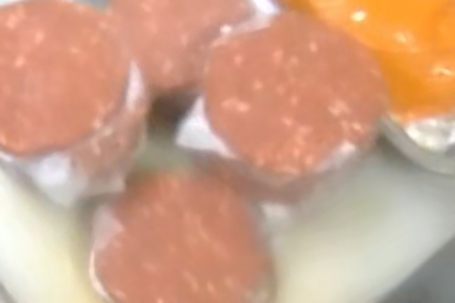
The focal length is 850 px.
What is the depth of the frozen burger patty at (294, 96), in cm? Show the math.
Endpoints: (216, 137), (363, 49)
True span ≈ 10.6 cm
Span in the image = √((363 - 216)² + (137 - 49)²) = 171 px
Distance = focal length · true span / span in the image = 850 · 10.6 / 171 = 52.7 cm
